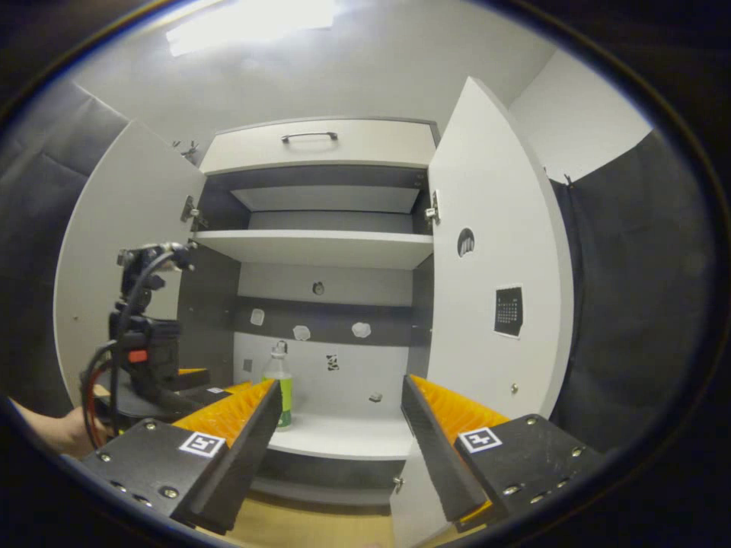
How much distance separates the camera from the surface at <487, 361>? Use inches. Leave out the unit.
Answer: 7.4
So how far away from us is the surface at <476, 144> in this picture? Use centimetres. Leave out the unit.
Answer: 21.5
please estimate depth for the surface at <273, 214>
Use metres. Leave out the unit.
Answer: 0.668
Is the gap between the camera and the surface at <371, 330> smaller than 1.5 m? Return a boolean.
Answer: True
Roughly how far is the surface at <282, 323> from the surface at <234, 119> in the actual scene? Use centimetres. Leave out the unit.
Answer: 157.0
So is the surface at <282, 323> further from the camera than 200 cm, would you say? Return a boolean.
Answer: False
